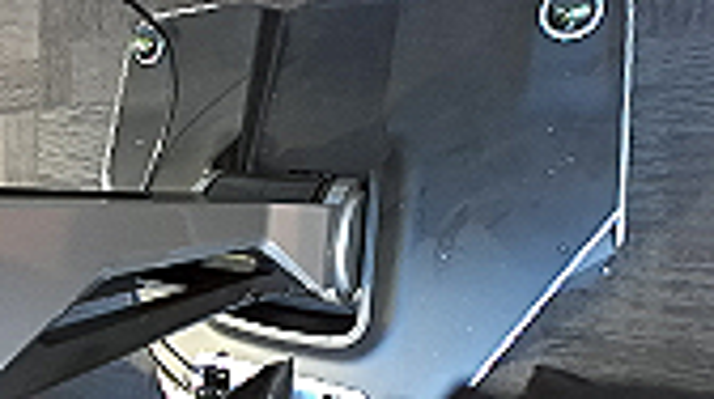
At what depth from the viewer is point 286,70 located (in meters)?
0.51

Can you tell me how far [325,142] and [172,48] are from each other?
10.88 inches

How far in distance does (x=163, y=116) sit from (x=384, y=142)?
0.33 meters

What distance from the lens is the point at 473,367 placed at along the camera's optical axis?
1.179 ft

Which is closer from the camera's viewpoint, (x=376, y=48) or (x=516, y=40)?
(x=516, y=40)

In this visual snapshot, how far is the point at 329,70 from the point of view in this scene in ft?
1.59

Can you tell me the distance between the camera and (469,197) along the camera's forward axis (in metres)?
0.38

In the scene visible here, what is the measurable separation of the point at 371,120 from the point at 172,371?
0.40 m

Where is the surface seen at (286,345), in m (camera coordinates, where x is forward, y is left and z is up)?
(0.407, 0.066, -0.158)

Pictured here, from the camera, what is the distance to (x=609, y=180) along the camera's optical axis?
1.121 ft

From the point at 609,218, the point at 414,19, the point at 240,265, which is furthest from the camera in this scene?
the point at 414,19

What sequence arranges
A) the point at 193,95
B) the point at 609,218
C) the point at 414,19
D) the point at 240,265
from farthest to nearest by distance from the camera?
1. the point at 193,95
2. the point at 414,19
3. the point at 609,218
4. the point at 240,265

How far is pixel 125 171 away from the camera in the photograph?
0.54m

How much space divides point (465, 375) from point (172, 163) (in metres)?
0.44

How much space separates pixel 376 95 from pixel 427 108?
7.9 cm

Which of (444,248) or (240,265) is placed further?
(444,248)

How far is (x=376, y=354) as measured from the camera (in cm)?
38.1

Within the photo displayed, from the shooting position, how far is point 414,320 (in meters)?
0.38

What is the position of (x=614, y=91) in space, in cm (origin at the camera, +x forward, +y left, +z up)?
(34.9, -25.3, 10.6)

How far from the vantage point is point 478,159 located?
1.247ft

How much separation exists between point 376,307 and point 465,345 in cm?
9.4

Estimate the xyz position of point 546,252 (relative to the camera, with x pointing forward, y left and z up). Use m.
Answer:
(0.351, -0.189, -0.047)

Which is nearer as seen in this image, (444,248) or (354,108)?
(444,248)
